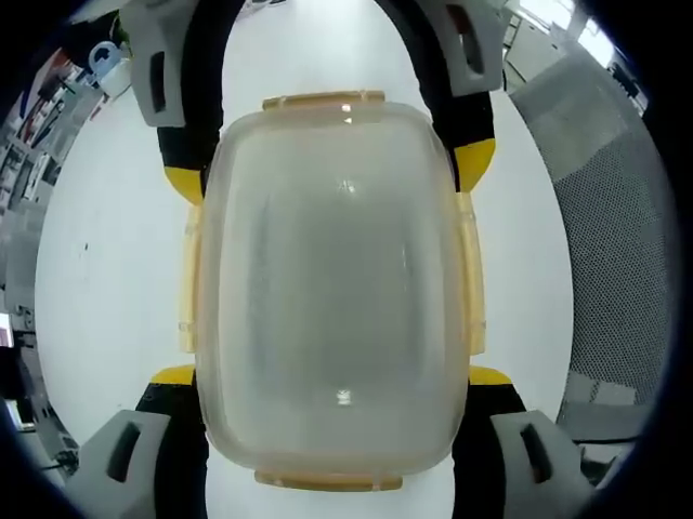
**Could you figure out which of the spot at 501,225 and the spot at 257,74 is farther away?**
the spot at 257,74

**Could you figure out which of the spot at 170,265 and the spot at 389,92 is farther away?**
the spot at 389,92

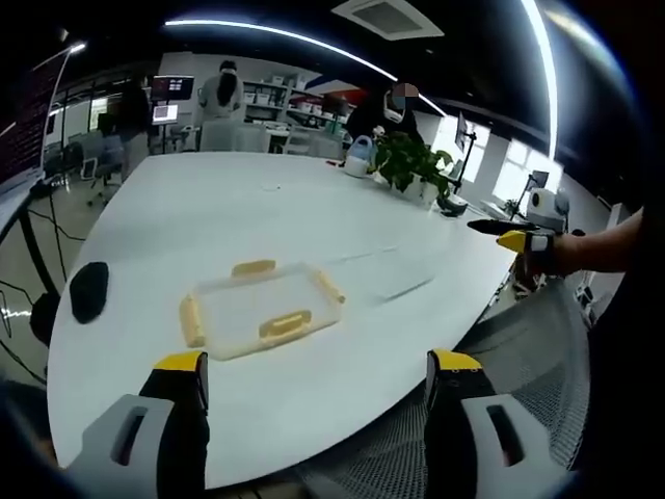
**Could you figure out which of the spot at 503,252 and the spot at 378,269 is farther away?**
the spot at 503,252

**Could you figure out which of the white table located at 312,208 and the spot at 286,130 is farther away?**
the spot at 286,130

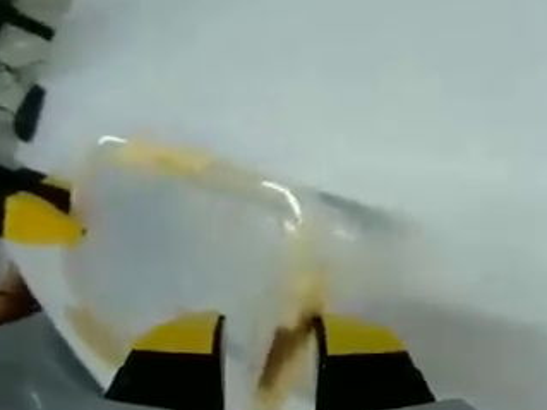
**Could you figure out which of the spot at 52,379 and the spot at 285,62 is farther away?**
the spot at 52,379

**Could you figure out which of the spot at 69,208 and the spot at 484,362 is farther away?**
the spot at 69,208

